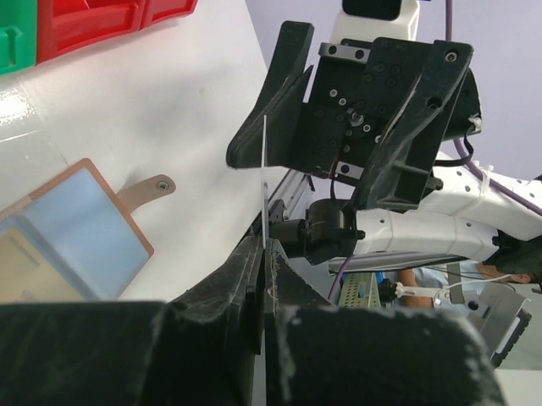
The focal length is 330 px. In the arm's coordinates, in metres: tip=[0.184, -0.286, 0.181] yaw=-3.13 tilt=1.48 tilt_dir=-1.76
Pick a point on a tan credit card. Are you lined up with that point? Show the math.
Tan credit card: pixel (29, 279)
Where the gripper would land if lowered vertically: (37, 276)
Gap right in the picture ≈ -0.004 m
Gap up in the picture ≈ -0.003 m
Picture right, in the arm's axes = (cos(yaw), sin(yaw)) = (cos(-3.13), sin(-3.13)) = (-1.000, -0.012)
Picture up, in the arm's axes = (-sin(yaw), cos(yaw)) = (0.012, -1.000)
Move = gap right · picture right + gap up · picture up = -0.004 · (-1.000, -0.012) + (-0.003) · (0.012, -1.000) = (0.004, 0.003) m
Goal = tip + move = (0.184, -0.286) + (0.004, 0.003) = (0.188, -0.283) m
Distance to move = √(0.004² + 0.003²) = 0.005 m
Lined up (within 0.02 m)? 0.005 < 0.02, so yes
